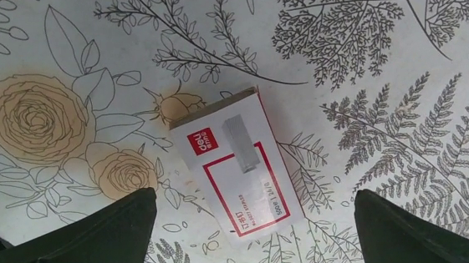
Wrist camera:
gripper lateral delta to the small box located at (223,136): Left: 1.3 centimetres
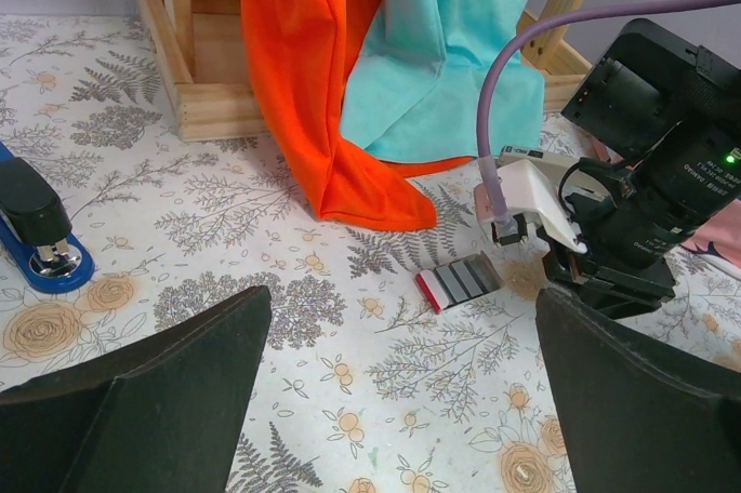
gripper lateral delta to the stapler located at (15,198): Left: 22.5 centimetres
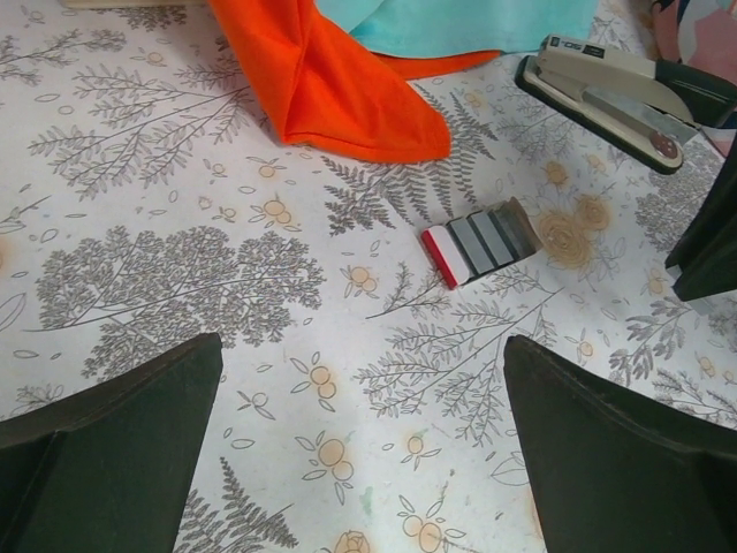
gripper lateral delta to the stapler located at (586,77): Right: 16.4 centimetres
